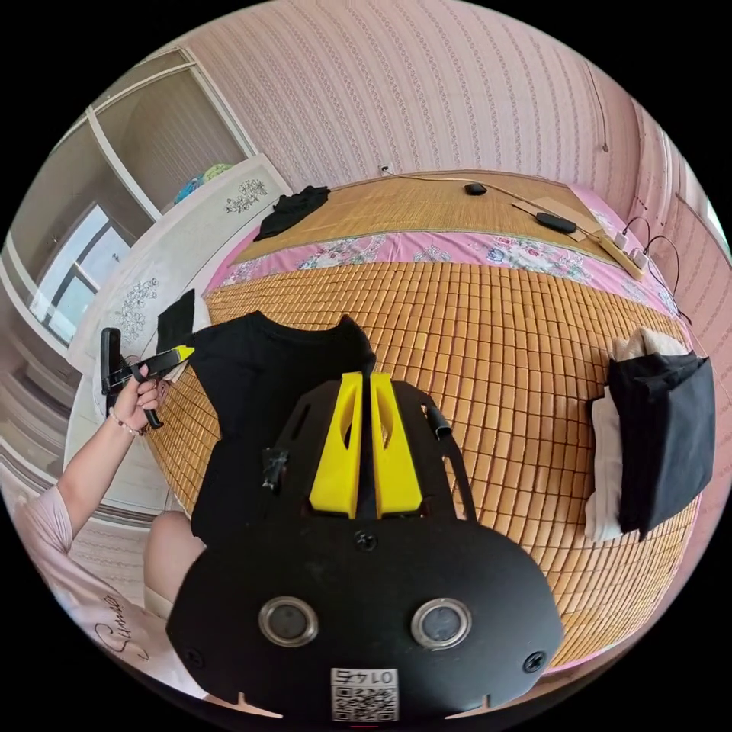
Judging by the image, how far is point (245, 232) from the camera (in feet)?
3.444

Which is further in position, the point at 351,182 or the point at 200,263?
the point at 351,182

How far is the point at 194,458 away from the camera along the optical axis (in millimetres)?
413

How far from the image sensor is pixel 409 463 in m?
0.069

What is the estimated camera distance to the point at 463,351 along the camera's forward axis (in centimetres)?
33.9

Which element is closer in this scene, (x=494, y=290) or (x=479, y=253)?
(x=494, y=290)

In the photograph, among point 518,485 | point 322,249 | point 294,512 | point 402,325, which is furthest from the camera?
point 322,249

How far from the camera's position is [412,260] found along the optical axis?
489mm

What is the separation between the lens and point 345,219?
74.3cm

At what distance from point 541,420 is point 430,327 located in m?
0.248

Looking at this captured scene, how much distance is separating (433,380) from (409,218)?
60.1 centimetres

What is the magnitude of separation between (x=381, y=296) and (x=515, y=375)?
0.313m

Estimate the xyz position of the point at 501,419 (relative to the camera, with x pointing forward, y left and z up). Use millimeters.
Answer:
(270, -195, -66)

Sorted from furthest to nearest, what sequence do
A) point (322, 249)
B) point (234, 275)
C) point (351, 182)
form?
point (351, 182) > point (234, 275) > point (322, 249)

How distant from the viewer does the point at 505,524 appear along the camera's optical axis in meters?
0.201

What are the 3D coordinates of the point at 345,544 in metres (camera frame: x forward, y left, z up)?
(0.043, 0.005, -0.042)

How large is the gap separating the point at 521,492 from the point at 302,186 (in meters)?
1.919

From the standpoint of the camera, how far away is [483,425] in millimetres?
276

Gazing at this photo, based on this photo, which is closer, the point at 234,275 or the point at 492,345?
the point at 492,345

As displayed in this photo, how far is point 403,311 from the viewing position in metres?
0.416

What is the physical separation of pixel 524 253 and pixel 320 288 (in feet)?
1.786

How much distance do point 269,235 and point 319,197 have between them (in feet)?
1.243

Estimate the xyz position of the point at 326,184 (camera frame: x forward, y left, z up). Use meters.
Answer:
(1.105, 0.276, 1.289)
